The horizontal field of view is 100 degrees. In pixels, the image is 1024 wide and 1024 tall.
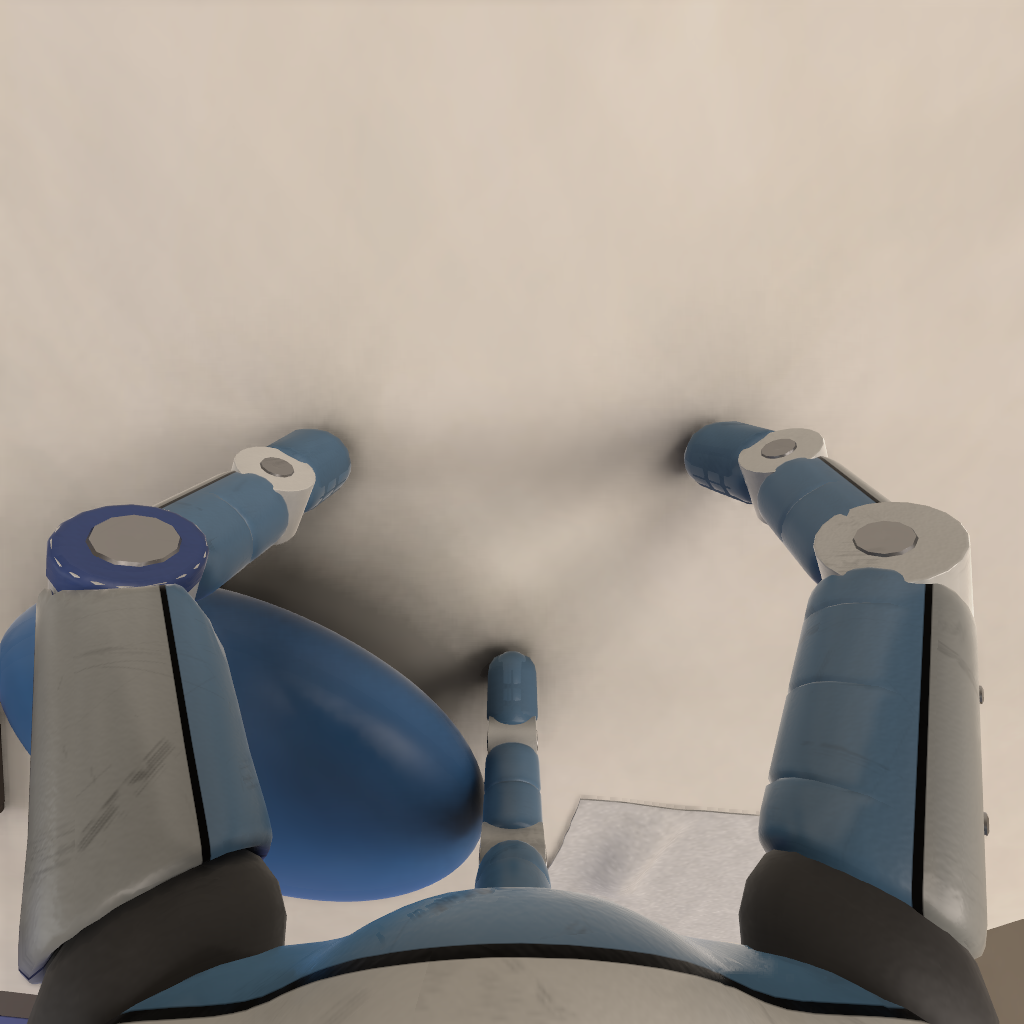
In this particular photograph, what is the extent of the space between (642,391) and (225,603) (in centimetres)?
12.7

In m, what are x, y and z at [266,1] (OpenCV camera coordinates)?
(-0.045, -0.094, 0.079)

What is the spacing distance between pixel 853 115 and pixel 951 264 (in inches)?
1.68

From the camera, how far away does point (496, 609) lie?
15.6 centimetres

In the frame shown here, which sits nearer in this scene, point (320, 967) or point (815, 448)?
point (320, 967)

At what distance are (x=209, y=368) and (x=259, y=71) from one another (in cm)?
6.4

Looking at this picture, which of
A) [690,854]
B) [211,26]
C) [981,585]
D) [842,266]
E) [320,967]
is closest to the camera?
[320,967]

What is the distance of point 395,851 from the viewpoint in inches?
4.85

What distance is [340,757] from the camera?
11.0cm

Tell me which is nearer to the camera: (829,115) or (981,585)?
(829,115)

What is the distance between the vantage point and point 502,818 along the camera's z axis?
0.121 metres

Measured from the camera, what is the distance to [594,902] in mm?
31

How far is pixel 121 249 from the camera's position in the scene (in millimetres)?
98

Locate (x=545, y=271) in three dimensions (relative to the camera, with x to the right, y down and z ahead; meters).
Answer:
(0.008, -0.057, 0.101)

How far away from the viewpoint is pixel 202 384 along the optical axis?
0.374ft

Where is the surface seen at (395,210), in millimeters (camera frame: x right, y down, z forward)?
(-26, -67, 95)

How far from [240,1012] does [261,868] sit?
18 mm

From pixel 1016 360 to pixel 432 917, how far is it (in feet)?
0.568

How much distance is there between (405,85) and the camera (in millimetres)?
84

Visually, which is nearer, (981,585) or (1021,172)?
(1021,172)

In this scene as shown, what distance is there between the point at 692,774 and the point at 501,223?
0.803ft

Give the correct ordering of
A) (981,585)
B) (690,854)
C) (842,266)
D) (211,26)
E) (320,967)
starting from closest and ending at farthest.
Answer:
(320,967) < (211,26) < (842,266) < (981,585) < (690,854)

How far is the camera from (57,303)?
10.4 centimetres
